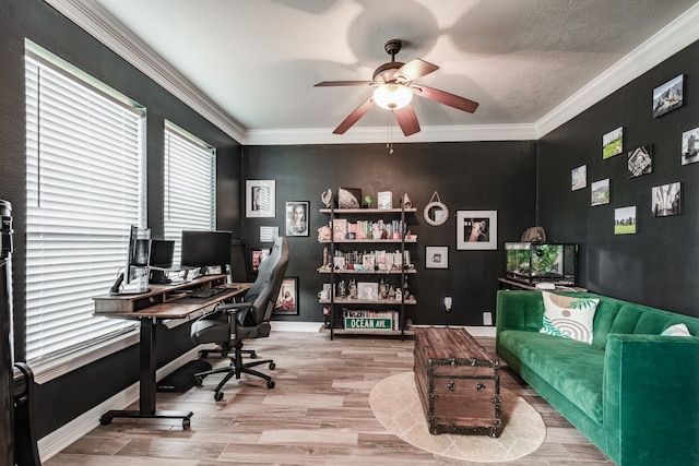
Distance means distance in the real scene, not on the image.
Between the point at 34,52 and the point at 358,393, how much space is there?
10.1 ft

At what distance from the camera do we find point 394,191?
14.3 ft

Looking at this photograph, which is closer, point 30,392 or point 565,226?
point 30,392

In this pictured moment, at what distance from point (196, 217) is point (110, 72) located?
153 centimetres

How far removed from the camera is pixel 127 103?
2.51 metres

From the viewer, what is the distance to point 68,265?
2021 mm

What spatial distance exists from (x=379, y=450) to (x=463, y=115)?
3.47m

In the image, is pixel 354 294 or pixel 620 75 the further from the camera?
pixel 354 294

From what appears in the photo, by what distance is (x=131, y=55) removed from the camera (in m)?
2.44

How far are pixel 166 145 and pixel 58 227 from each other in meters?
1.30

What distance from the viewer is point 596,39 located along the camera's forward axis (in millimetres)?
2365

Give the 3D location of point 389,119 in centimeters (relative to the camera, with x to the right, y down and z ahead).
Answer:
(49, -139, 392)

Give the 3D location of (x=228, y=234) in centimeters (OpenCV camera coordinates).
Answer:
(-130, 1, 347)

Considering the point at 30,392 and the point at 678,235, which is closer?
the point at 30,392

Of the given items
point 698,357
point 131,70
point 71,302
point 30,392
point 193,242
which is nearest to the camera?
point 30,392

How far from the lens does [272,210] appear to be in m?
4.45

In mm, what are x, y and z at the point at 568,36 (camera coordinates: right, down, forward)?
(1584, -1422, 2320)

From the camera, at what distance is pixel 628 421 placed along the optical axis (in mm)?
1629

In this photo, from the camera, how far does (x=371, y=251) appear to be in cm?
427

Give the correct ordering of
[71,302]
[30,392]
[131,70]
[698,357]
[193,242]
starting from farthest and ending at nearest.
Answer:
[193,242], [131,70], [71,302], [698,357], [30,392]

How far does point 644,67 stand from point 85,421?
15.5 feet

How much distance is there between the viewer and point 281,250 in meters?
2.83

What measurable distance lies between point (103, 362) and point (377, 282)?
9.69 feet
